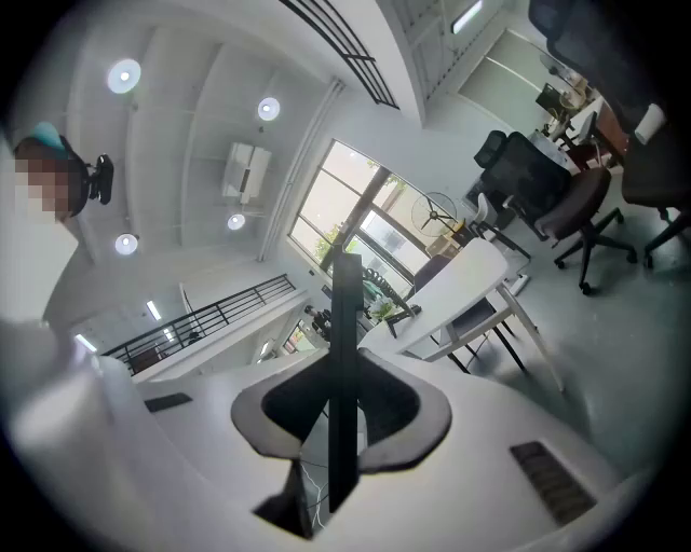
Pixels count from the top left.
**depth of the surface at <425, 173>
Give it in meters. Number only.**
2.89

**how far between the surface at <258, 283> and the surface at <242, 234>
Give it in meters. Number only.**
2.05

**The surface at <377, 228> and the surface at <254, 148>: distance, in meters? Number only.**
3.71

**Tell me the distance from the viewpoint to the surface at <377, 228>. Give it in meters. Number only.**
4.03

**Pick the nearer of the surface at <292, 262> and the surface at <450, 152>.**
surface at <450, 152>

